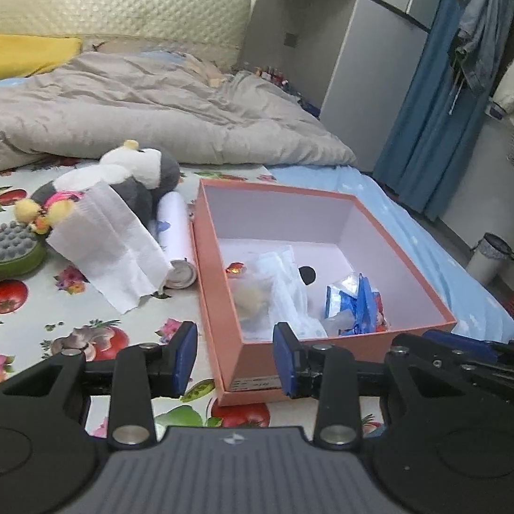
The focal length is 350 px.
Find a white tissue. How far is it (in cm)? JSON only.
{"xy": [102, 236], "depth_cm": 48.4}
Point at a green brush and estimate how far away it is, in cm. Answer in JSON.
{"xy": [11, 249], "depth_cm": 43.6}
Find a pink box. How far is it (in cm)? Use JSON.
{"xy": [331, 232], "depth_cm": 69.9}
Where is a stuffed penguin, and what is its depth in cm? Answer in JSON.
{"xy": [141, 175], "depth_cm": 59.4}
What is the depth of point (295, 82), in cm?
216.9
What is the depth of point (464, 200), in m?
2.087
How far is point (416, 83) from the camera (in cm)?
209.9
